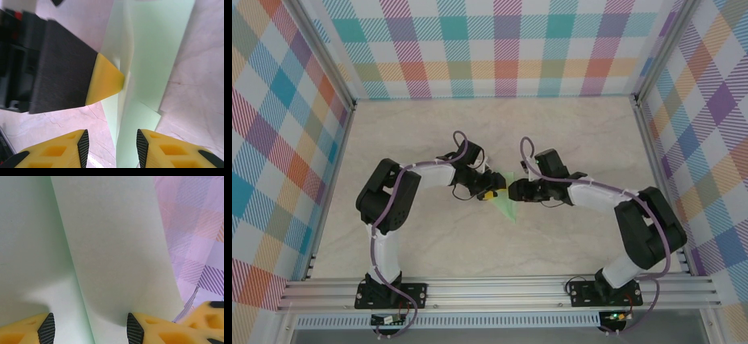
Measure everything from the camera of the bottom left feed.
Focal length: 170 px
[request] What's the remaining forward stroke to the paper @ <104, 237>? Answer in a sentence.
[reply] Depth-wise, along the approach, the paper @ <104, 237> lies in front of the fingers by 1.3 centimeters.
